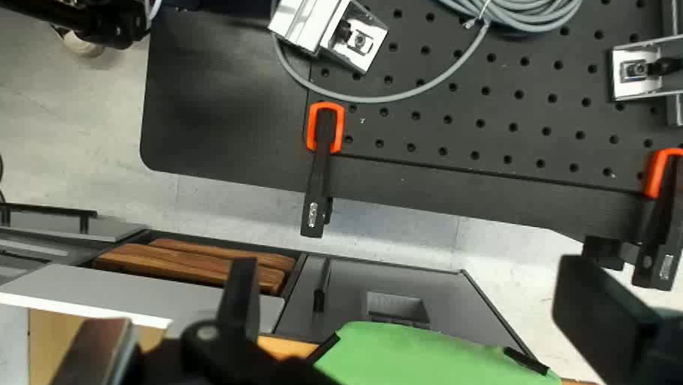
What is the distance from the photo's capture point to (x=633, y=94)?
42.8 cm

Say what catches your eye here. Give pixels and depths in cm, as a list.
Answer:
- towel (430, 365): 59.5 cm

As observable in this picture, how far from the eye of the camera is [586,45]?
1.418ft

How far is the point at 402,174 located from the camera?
1.507 feet

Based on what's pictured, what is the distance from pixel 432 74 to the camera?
44.1 centimetres

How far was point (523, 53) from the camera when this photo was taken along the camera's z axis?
0.436 meters

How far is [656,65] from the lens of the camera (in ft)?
1.373

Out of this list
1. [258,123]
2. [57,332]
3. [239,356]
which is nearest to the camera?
[239,356]

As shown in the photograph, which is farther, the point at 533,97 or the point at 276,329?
the point at 276,329

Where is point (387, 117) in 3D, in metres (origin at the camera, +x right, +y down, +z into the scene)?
(0.037, -0.061, 0.450)

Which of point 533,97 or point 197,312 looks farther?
point 197,312

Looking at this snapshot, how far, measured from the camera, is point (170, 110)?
47.8 centimetres

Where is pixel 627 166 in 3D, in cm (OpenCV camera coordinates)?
(22.2, -2.0, 43.8)

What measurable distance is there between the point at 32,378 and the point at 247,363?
82.2 cm

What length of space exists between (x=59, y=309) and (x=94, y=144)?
658 mm

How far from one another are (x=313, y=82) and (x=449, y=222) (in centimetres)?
75.1

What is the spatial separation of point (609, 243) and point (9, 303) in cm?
67.9

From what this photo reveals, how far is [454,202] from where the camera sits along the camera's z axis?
46.0 cm
